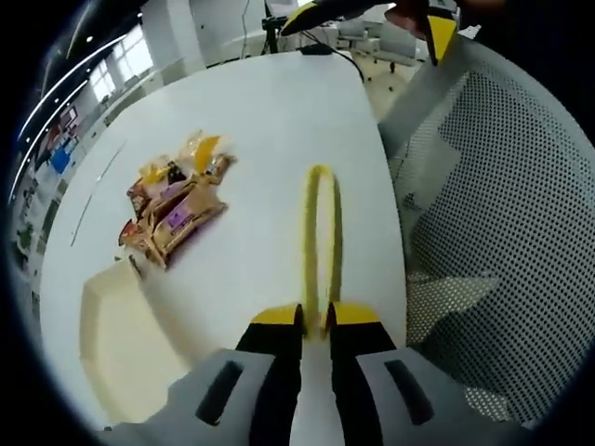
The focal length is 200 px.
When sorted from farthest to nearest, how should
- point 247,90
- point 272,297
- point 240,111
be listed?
point 247,90 → point 240,111 → point 272,297

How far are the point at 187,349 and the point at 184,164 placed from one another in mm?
201

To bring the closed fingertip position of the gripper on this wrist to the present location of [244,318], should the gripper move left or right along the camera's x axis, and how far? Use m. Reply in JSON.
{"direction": "left", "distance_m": 0.046}

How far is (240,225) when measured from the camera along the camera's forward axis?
0.16 m

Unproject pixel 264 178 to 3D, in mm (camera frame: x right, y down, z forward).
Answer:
(-46, -41, 186)

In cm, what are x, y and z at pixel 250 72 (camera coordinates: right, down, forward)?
(-15.6, -38.0, 38.2)

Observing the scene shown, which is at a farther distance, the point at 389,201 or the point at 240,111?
the point at 240,111

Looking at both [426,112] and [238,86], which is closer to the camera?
[426,112]

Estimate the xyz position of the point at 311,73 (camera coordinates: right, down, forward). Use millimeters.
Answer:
(2, -316, 337)

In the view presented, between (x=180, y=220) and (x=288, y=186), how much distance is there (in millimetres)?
105

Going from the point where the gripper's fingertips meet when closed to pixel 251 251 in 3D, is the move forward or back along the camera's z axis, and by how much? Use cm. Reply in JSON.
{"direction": "forward", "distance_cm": 2.5}

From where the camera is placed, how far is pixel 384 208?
16.3 centimetres

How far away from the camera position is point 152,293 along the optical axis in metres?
0.13

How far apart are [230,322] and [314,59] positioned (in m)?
0.59

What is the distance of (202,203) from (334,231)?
0.12 metres

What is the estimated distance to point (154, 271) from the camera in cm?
14.1

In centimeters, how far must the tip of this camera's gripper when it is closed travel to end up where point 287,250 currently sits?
4.0

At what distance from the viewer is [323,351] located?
0.362ft

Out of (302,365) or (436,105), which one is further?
(436,105)

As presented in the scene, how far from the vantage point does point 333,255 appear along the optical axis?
14.5 cm

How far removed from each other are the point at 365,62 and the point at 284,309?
3.43 meters

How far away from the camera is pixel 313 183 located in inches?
7.05

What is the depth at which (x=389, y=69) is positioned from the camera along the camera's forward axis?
2052 mm

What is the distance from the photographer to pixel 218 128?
245mm

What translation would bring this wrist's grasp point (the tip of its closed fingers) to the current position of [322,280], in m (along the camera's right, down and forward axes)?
(0.010, -0.008, 0.012)

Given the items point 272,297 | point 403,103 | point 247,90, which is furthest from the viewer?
point 247,90

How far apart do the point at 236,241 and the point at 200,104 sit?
35.1 centimetres
